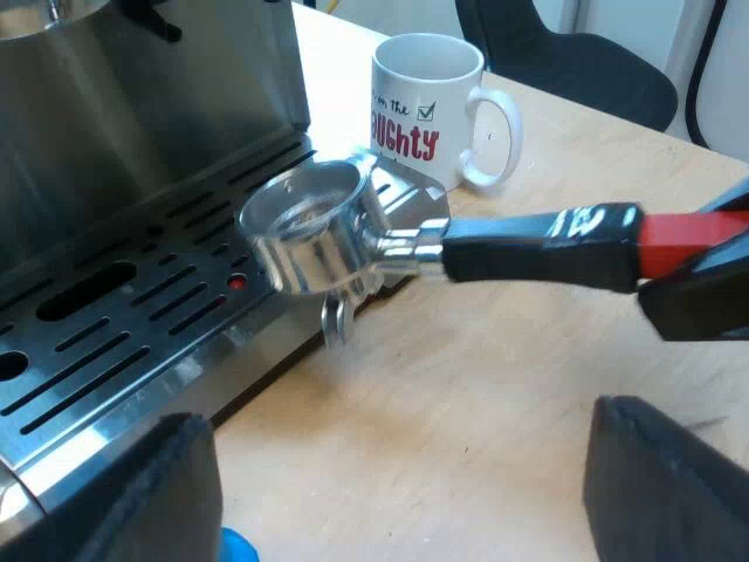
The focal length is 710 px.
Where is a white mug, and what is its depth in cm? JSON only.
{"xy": [427, 93], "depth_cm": 49.2}
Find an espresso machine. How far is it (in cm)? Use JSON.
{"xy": [149, 111], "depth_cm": 40.6}
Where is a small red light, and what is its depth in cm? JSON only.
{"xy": [238, 280], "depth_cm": 38.9}
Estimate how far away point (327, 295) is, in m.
0.395
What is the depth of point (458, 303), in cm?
46.3
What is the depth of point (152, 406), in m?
0.327
